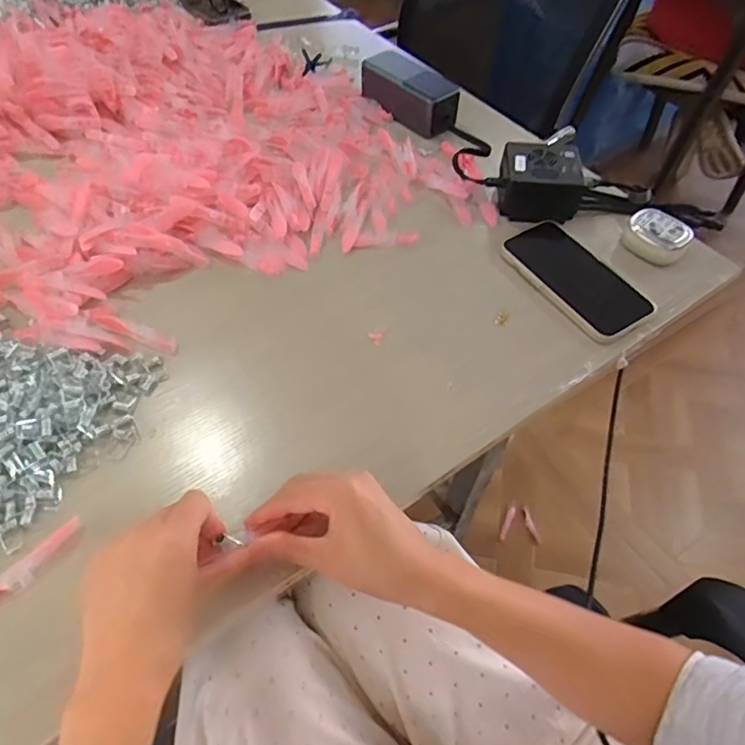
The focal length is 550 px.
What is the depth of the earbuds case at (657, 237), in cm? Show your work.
Edge pixels: (627, 222), (684, 252)
Actual size ≈ 6.5 cm
Apparent size = √((684 − 627)² + (252 − 222)²) = 64 px
Distance from the camera = focal length × actual size / apparent size = 550 × 6.5 / 64 = 55.9 cm
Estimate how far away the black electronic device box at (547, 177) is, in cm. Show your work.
Edge pixels: (497, 187), (585, 187)
Actual size ≈ 9.2 cm
Apparent size = 585 − 497 = 88 px
Distance from the camera = focal length × actual size / apparent size = 550 × 9.2 / 88 = 57.5 cm
